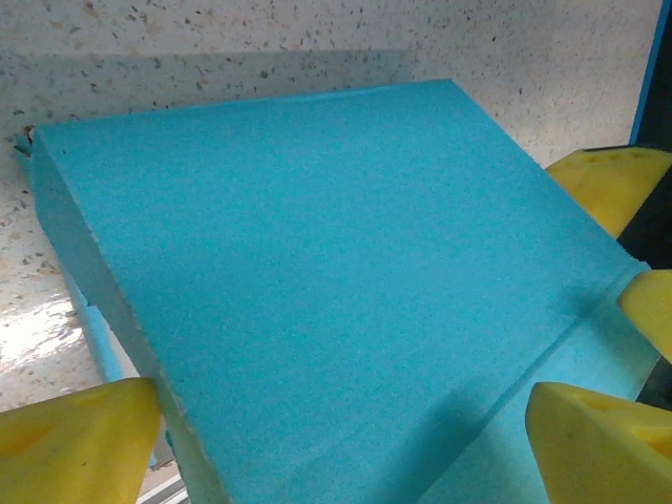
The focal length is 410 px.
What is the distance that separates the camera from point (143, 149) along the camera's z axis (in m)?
0.12

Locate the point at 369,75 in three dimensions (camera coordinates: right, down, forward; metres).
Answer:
(0.018, -0.095, 0.220)

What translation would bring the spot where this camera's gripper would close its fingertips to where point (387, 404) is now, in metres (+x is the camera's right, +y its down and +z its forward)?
(0.011, 0.001, 0.000)

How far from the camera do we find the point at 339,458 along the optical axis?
3.24 inches

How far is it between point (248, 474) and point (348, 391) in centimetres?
2.7

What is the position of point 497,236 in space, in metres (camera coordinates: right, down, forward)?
(0.058, -0.005, 0.146)

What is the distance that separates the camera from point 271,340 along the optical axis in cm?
9.2

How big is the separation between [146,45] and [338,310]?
12.2 cm

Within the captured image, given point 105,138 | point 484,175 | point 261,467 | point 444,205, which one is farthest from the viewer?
point 484,175

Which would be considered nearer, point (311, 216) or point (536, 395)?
point (536, 395)

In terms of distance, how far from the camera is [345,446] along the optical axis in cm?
8.4

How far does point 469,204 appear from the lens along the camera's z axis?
0.15m

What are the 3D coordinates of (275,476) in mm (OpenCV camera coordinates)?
(-11, 42, 77)

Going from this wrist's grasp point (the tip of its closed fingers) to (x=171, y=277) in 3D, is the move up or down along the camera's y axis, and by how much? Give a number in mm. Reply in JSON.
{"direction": "up", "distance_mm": 28}

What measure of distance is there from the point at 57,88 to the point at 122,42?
2.7 centimetres

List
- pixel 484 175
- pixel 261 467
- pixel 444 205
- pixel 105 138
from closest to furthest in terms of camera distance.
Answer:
1. pixel 261 467
2. pixel 105 138
3. pixel 444 205
4. pixel 484 175

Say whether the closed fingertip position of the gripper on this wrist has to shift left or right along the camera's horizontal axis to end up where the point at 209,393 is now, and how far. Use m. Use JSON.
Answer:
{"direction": "left", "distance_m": 0.027}

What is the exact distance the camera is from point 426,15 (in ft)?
0.77

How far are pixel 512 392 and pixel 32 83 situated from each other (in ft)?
0.56

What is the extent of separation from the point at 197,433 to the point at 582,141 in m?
0.49

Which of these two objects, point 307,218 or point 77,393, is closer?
point 77,393

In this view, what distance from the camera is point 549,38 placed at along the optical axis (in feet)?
1.09

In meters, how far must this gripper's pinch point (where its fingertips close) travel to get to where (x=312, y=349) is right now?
0.01

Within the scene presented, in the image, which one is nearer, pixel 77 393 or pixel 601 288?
pixel 77 393

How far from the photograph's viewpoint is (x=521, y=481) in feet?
0.30

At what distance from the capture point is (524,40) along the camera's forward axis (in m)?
0.31

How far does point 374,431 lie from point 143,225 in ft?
0.24
